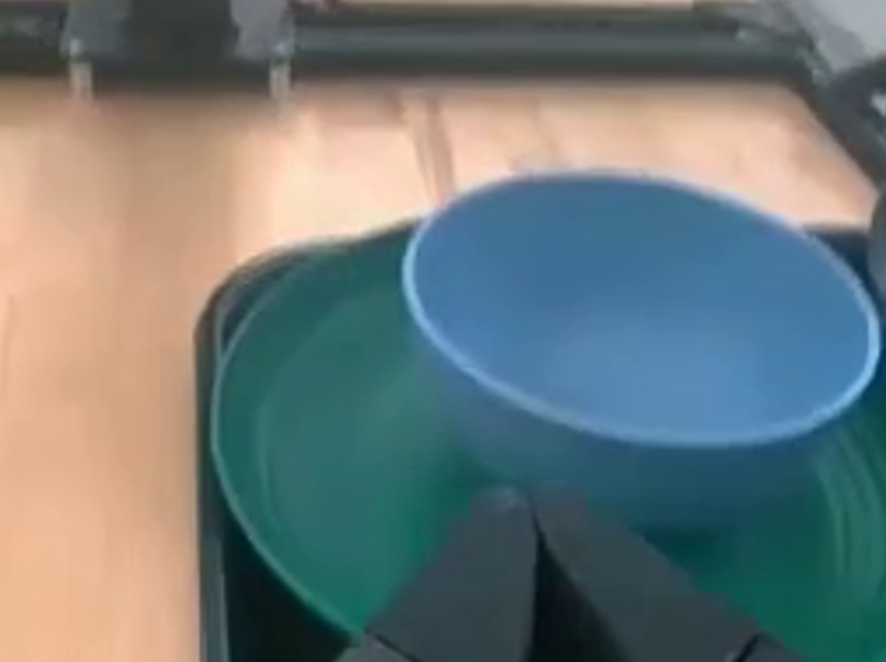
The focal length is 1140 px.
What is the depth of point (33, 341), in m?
0.446
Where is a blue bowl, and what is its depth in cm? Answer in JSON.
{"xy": [649, 327], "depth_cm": 42.1}
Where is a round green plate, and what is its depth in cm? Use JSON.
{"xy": [344, 474], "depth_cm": 38.8}
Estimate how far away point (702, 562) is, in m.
0.369
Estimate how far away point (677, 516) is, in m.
0.332
